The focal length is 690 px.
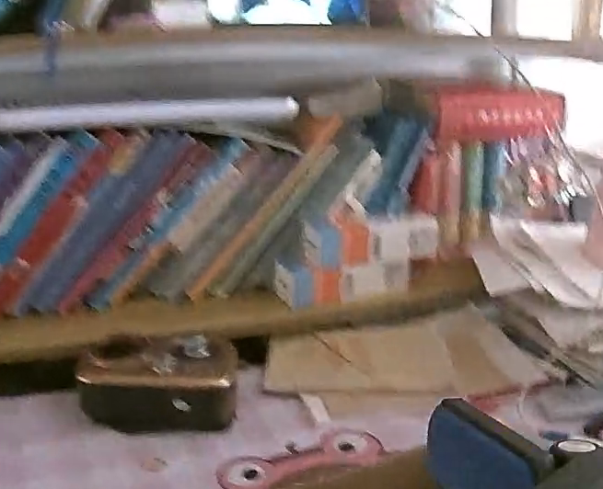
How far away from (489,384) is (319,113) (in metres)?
0.349

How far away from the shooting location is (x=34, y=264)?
67.3cm

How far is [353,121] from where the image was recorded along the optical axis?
0.803m

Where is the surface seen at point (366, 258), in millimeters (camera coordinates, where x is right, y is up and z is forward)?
(72, -16, 761)

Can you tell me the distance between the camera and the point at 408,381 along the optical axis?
2.162 ft

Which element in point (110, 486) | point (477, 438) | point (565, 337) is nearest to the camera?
point (477, 438)

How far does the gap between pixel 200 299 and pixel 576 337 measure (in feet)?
1.325

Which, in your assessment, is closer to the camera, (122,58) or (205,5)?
(205,5)

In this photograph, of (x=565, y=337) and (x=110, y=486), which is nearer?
(x=110, y=486)

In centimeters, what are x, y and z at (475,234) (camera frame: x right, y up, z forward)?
(21.8, 1.2, 84.5)

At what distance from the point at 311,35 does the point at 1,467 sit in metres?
0.484

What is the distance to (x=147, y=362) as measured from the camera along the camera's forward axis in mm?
579

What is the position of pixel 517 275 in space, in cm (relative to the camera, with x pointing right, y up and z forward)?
(23.3, -3.3, 71.5)

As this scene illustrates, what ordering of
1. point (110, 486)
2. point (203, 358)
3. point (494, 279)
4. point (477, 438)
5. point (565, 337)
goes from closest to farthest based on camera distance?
point (477, 438) → point (110, 486) → point (203, 358) → point (565, 337) → point (494, 279)

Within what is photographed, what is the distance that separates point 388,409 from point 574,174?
0.432m

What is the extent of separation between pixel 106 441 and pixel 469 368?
36.4 centimetres

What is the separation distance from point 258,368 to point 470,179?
366 mm

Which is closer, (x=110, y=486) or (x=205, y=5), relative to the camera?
(x=110, y=486)

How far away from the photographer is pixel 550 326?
2.181 feet

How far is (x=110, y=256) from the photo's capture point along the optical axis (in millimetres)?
707

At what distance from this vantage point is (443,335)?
745mm

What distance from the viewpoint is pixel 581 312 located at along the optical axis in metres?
0.654

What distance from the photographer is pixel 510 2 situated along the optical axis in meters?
0.695
